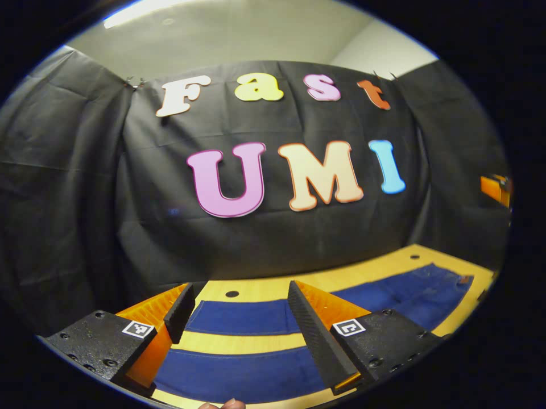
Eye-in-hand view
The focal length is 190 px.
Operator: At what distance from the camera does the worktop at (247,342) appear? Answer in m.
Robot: 0.33 m
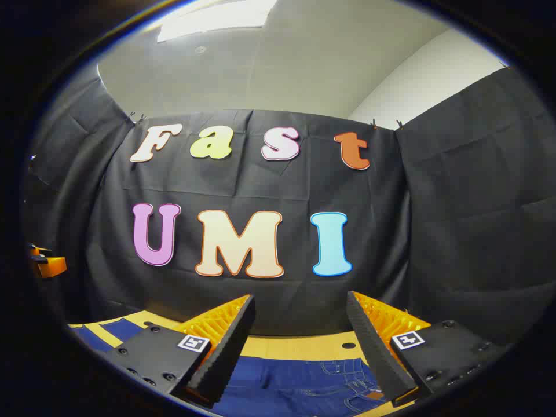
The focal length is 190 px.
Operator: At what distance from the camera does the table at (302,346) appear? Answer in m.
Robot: 0.54 m
